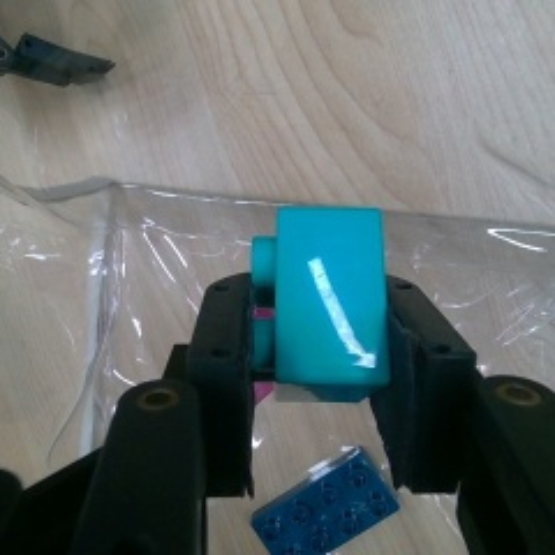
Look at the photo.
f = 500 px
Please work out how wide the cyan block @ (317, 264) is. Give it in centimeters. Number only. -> 2.0
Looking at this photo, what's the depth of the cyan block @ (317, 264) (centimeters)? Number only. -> 9.7
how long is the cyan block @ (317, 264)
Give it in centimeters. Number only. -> 3.8
